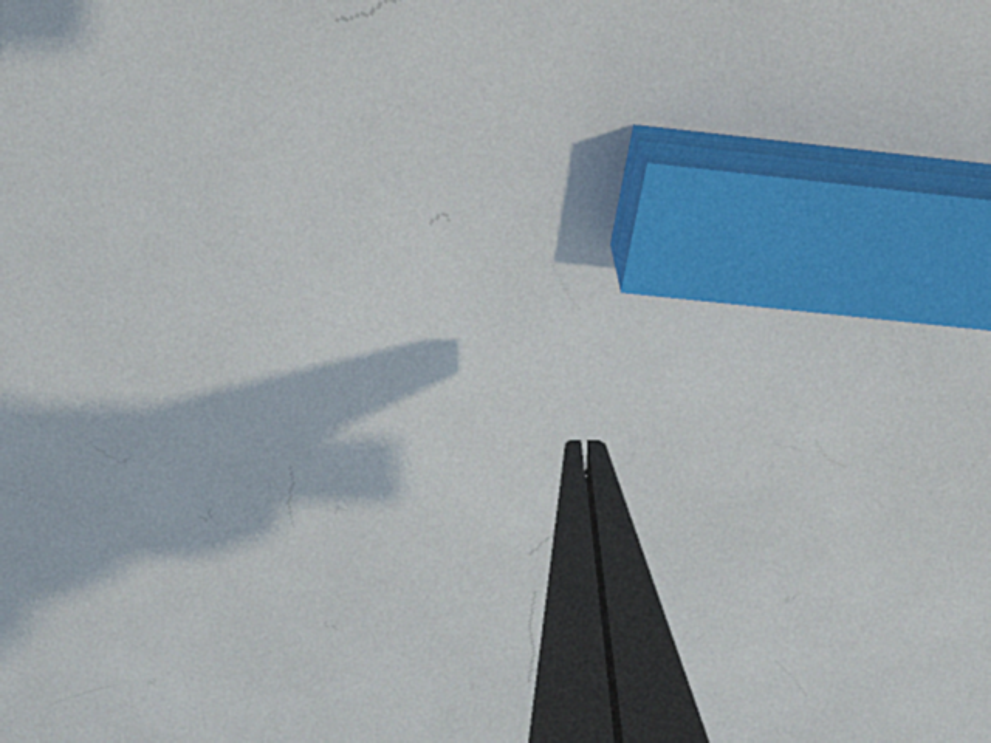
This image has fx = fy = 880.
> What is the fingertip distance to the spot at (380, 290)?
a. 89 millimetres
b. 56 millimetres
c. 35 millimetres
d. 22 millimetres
b. 56 millimetres
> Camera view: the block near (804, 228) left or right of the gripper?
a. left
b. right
b. right
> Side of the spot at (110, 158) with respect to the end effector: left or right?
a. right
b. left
b. left
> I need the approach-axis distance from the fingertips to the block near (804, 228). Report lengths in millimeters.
24 millimetres
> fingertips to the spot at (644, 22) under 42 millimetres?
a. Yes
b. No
b. No
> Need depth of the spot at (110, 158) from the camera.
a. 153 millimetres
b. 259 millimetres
a. 153 millimetres
